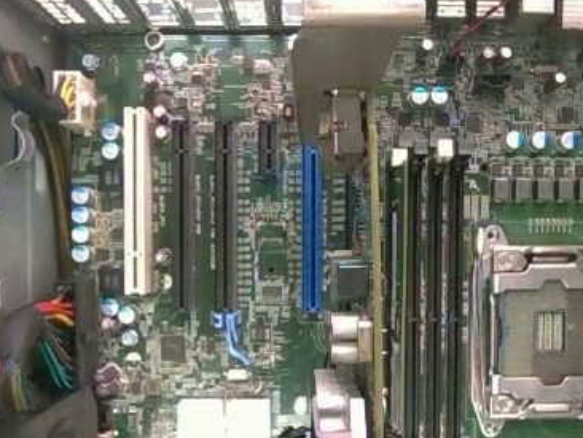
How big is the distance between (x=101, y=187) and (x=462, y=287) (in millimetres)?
180

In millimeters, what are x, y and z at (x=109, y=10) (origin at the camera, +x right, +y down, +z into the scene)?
(-78, -90, 279)

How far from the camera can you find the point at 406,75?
0.305 meters

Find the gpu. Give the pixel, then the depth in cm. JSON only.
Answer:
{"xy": [343, 426], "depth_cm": 12.8}

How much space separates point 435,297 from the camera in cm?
29.8

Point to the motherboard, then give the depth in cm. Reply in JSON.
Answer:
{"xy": [233, 306], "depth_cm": 30.0}

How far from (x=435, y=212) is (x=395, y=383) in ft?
0.276

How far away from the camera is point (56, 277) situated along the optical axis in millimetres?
295

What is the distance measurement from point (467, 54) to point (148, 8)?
14.8 cm

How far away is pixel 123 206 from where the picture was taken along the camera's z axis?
0.994ft

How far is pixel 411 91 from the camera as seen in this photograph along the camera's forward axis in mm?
303

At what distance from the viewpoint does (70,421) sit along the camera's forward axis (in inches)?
9.75

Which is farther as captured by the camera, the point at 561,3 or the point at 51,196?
the point at 51,196

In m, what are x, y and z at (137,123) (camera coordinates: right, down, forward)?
(-0.070, -0.043, 0.293)

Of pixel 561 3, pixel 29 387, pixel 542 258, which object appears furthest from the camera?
pixel 542 258

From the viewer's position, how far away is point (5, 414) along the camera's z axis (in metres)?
0.225

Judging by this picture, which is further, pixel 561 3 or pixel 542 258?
pixel 542 258

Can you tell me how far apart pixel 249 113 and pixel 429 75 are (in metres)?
0.088

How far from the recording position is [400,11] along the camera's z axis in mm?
121
